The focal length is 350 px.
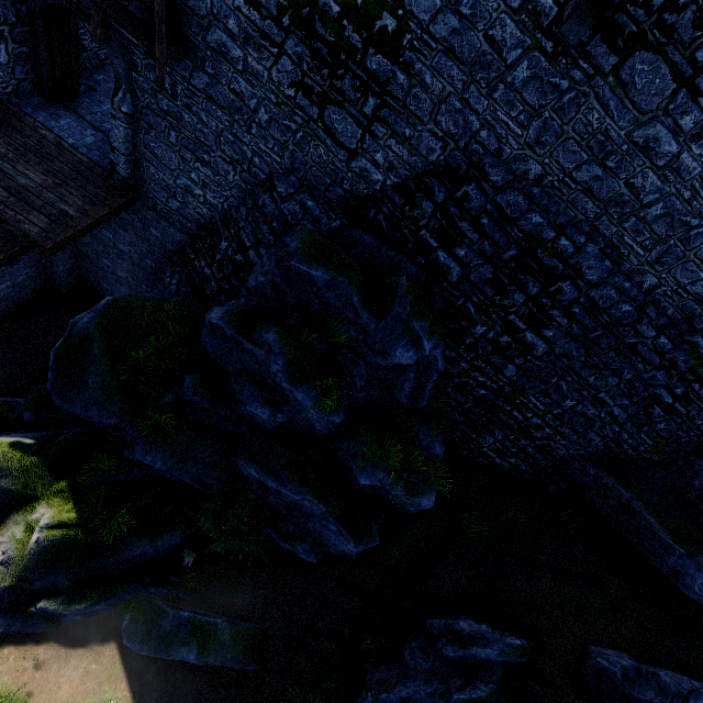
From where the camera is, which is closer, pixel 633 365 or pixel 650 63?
pixel 650 63

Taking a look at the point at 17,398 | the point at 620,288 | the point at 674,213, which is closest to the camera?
the point at 674,213

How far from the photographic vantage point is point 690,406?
28.3ft

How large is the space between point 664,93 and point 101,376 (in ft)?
40.5

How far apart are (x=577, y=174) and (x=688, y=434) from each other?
24.9 feet

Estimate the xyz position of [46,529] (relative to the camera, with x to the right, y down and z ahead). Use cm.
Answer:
(-717, 420, 827)

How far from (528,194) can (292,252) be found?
15.7 feet

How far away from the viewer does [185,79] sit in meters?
7.44

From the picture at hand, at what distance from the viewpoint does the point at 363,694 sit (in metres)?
9.12

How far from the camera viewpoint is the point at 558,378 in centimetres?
930

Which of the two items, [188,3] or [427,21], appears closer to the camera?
[427,21]

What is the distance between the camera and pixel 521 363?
909cm

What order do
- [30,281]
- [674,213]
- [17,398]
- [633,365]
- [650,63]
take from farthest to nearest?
1. [30,281]
2. [17,398]
3. [633,365]
4. [674,213]
5. [650,63]

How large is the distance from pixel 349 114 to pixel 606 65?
424 cm

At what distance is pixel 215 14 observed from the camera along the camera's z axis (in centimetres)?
646

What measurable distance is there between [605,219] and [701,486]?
7875mm

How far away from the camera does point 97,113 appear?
34.0 ft

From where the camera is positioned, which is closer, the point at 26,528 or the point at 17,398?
the point at 26,528

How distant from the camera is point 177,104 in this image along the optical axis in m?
7.88

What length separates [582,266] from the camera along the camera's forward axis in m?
7.25

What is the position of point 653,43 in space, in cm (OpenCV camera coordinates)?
(434, -443, 506)

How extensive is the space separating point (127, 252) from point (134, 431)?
6525mm

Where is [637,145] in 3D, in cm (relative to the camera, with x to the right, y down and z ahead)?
(481, -346, 591)
